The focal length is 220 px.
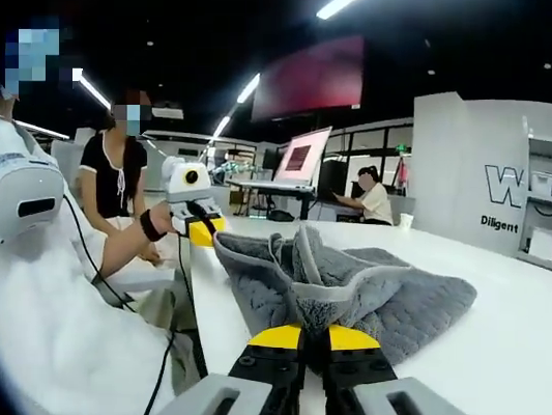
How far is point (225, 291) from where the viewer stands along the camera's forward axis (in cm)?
22.7

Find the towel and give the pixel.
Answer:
(411,298)

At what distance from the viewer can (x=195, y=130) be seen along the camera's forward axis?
5.978m

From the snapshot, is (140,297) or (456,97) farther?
(456,97)

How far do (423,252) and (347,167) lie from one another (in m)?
2.583

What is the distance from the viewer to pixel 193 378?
213 millimetres

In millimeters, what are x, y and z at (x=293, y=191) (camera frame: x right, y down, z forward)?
(63, -58, 788)

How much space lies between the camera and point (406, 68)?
6.640 feet

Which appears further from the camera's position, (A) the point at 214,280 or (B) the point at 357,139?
(B) the point at 357,139

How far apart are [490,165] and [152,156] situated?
7139 millimetres

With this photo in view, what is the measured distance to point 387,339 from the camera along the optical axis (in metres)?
0.131

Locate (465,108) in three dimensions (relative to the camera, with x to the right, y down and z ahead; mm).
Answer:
(2409, -1416, 1856)

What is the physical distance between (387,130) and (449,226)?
8.068ft

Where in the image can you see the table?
(545, 351)

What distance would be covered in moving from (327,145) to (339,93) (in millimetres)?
4924

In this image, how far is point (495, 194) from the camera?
61.31 inches

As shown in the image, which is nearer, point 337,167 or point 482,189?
point 482,189

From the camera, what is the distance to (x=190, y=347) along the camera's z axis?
0.914 feet

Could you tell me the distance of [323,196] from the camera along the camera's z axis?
2.934 m
